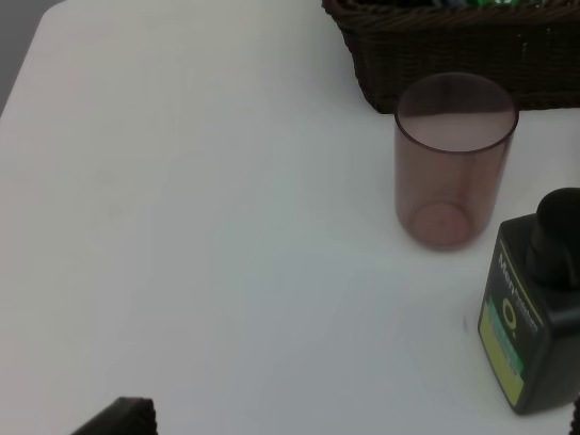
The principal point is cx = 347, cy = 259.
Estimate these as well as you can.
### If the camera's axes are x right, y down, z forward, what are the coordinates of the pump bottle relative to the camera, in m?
0.084, 0.021, 0.269

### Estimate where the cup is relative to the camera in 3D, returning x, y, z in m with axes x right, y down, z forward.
0.057, -0.052, 0.337

